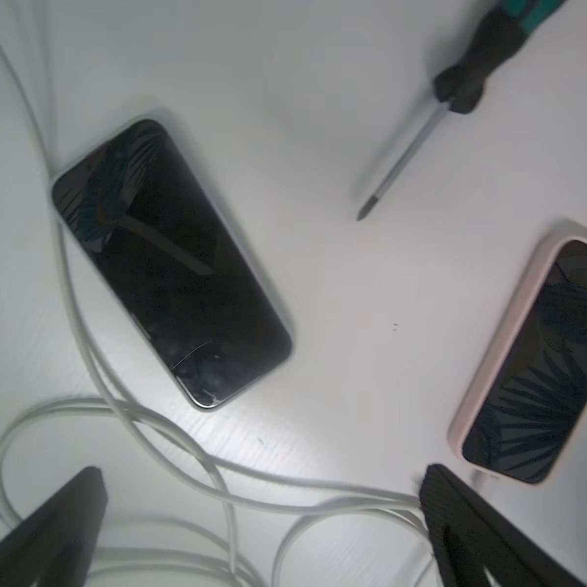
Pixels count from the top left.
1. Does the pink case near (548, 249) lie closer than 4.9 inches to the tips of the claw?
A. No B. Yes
A. No
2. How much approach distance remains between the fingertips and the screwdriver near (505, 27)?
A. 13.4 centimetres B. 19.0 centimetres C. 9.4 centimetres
A. 13.4 centimetres
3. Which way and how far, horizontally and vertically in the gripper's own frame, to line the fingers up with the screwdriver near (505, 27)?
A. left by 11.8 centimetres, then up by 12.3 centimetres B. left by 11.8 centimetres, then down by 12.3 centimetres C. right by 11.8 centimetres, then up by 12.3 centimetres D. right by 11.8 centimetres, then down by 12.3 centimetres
C. right by 11.8 centimetres, then up by 12.3 centimetres
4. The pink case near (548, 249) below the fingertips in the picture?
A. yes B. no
B. no
